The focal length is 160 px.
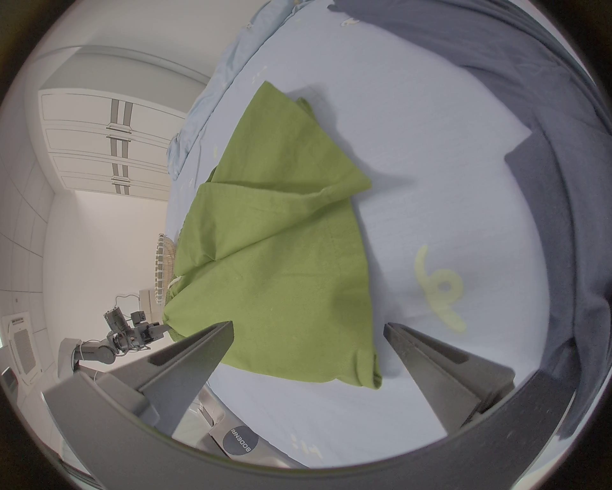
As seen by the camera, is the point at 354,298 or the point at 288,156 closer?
the point at 354,298

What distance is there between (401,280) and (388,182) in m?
0.06

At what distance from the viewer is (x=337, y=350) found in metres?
0.10

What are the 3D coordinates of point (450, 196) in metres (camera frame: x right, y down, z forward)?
(0.081, -0.027, 0.071)

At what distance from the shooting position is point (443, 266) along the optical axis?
0.07 metres

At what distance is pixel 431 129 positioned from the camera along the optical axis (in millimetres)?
75

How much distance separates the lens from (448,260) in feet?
0.23

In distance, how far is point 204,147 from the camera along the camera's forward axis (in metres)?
0.41

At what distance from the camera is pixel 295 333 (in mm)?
125

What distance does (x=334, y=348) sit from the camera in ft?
0.34

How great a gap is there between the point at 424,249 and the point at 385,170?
56 mm

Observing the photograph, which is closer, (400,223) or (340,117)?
(400,223)

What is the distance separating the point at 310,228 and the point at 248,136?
0.407 ft

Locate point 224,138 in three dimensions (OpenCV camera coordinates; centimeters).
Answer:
(-17.3, -22.7, 29.4)

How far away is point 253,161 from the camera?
0.15m

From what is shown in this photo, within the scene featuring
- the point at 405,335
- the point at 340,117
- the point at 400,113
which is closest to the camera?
the point at 405,335

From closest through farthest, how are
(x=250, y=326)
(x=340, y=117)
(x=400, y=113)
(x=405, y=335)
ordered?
(x=405, y=335) → (x=400, y=113) → (x=340, y=117) → (x=250, y=326)

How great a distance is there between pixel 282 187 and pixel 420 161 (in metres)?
0.11

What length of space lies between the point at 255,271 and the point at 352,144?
5.42 inches

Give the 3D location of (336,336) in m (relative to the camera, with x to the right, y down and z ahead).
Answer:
(0.021, 0.062, 0.104)

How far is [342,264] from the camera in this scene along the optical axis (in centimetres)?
10.7

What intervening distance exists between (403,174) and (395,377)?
0.13m
